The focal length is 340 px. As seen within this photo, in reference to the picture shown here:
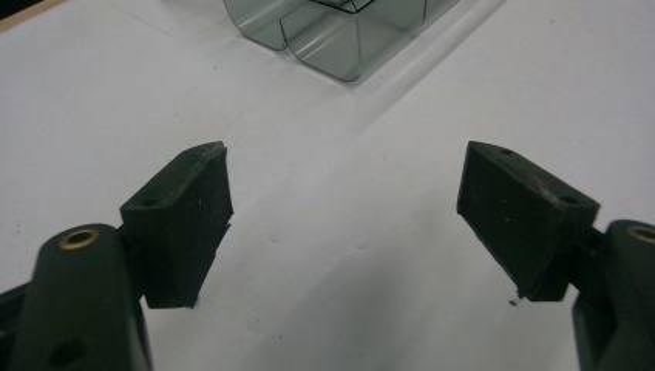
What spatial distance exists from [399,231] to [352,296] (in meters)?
0.03

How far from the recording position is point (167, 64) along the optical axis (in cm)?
23.4

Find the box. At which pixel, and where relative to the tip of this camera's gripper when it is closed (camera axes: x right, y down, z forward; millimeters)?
(340,31), offset (2, -73, 60)

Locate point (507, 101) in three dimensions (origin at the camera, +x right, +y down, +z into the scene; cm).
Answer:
(9.1, -4.3, 17.0)

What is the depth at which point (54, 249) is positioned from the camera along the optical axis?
67 mm

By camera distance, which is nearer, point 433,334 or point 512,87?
point 433,334

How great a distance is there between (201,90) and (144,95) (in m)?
0.04

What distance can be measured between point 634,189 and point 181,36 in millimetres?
288

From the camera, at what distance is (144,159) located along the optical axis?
0.595ft

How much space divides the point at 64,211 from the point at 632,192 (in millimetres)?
257

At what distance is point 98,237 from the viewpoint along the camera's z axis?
0.07 meters

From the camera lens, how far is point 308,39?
192 mm

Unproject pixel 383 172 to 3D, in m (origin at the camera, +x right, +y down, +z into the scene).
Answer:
(0.026, -0.006, 0.155)

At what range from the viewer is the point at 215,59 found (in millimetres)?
229

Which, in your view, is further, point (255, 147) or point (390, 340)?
point (255, 147)

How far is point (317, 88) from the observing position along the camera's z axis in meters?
0.20

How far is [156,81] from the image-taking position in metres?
0.22
